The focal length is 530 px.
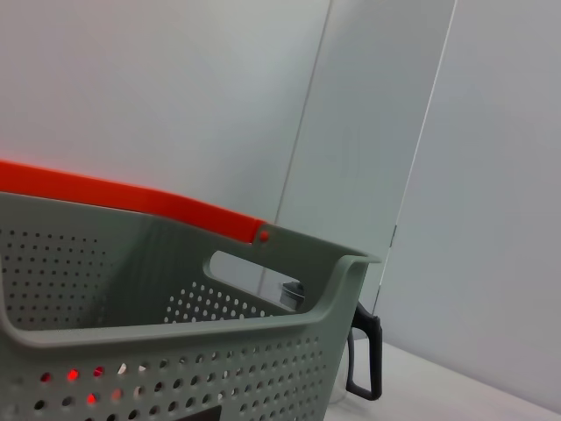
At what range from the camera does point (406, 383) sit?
76.6 centimetres

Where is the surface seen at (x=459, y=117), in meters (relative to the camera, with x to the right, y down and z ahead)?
(0.321, -0.170, 0.936)

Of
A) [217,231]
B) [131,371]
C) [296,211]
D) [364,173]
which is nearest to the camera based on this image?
[131,371]

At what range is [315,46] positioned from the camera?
2.154 feet

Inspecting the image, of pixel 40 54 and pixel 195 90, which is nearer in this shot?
pixel 40 54

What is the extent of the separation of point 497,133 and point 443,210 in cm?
15.5

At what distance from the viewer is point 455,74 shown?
0.95m

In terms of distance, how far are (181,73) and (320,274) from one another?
243mm

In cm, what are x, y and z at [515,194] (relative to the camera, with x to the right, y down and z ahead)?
(39.1, -3.3, 87.5)

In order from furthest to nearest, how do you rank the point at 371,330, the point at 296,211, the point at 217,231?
1. the point at 296,211
2. the point at 371,330
3. the point at 217,231

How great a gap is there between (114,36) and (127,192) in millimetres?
134

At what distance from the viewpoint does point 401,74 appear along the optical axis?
33.50 inches

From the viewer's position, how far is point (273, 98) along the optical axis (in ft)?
2.03

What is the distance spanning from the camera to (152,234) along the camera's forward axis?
50.4 cm

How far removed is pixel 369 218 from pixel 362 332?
22.3 cm

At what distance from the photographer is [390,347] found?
952 millimetres

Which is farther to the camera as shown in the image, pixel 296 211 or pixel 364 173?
pixel 364 173

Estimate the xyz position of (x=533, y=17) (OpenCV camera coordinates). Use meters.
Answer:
(0.421, -0.323, 0.880)

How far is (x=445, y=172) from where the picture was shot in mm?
943

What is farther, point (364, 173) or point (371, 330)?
point (364, 173)

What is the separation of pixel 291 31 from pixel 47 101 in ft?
0.99

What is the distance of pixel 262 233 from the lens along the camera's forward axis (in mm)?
459

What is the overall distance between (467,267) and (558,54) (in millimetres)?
370
